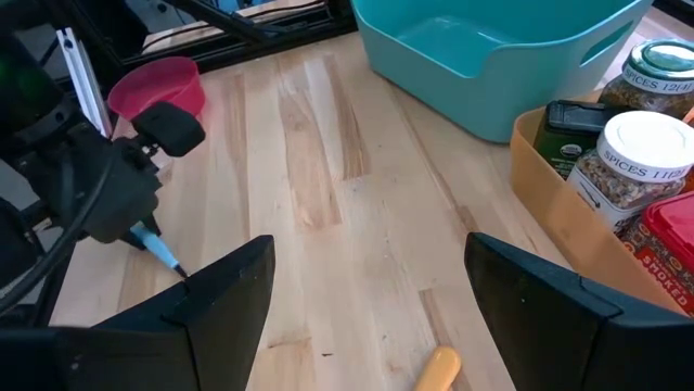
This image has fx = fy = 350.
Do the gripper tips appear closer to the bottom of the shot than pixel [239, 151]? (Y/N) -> Y
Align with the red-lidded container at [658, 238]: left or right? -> Right
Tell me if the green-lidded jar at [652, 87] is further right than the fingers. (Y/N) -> Y
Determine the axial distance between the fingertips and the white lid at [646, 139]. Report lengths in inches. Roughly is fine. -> 4 in
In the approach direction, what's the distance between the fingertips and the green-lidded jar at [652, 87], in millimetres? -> 142 mm
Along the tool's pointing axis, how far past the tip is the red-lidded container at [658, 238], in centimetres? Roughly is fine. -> 7 cm
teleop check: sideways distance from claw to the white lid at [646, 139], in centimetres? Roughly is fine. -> Right by 16 cm
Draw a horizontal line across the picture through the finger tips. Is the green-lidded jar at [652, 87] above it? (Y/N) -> Y
